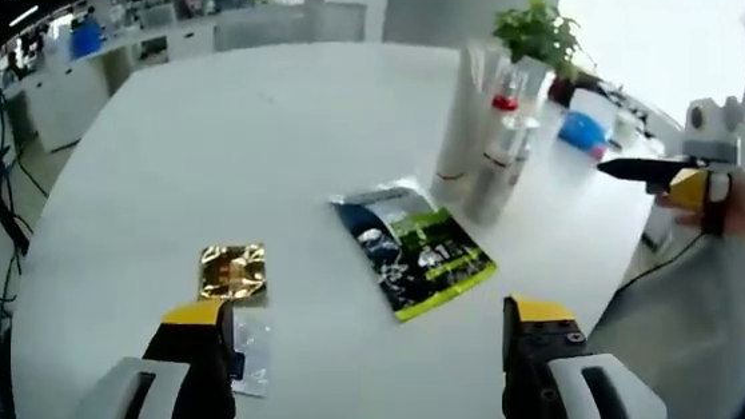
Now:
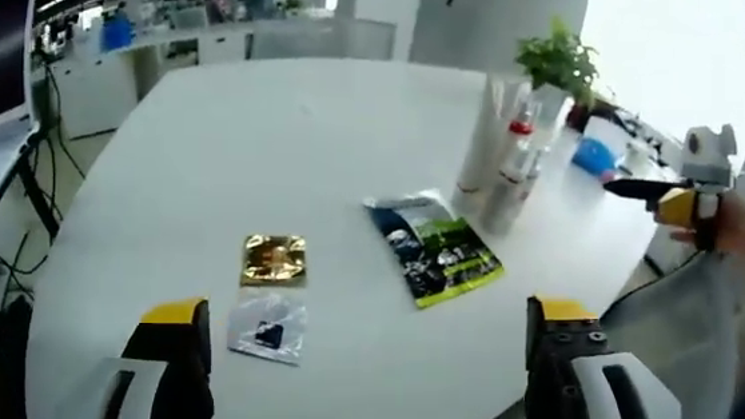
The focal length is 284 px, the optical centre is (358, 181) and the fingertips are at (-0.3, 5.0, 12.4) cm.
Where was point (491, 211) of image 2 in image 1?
[477, 199]
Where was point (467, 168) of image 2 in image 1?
[447, 153]
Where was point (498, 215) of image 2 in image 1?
[485, 203]
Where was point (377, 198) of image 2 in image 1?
[345, 193]
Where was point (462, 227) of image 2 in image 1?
[445, 219]
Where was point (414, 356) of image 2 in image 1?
[397, 379]
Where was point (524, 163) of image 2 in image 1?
[511, 143]
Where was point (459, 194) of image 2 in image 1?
[440, 182]
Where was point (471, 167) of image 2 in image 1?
[452, 151]
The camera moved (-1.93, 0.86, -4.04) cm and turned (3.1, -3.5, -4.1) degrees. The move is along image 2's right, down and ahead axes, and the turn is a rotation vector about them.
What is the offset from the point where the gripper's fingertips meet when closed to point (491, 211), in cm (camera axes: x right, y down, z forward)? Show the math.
Same point in image 1: (477, 199)
Lens distortion: too large to triangulate
Depth ≈ 32.0 cm
Right of the camera ≈ 16.4 cm
Down from the camera ≈ 3.7 cm
Offset = (right, down, depth) - fingertips = (16.4, 3.7, 32.0) - (-0.3, 5.0, 12.4) = (16.7, -1.3, 19.6) cm
Would closing now pinch that exact spot? no
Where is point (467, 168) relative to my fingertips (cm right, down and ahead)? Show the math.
Same point in image 1: (447, 153)
Lens distortion: small
Without the rotation = (447, 153) rotated by (-3.1, 3.5, 4.1) degrees = (467, 175)
Disparity in y = 175 - 168 = 7 px, too small to triangulate
Depth ≈ 33.3 cm
Right of the camera ≈ 13.5 cm
Down from the camera ≈ -1.6 cm
Offset = (right, down, depth) - fingertips = (13.5, -1.6, 33.3) - (-0.3, 5.0, 12.4) = (13.8, -6.6, 20.9) cm
Would closing now pinch that exact spot? no
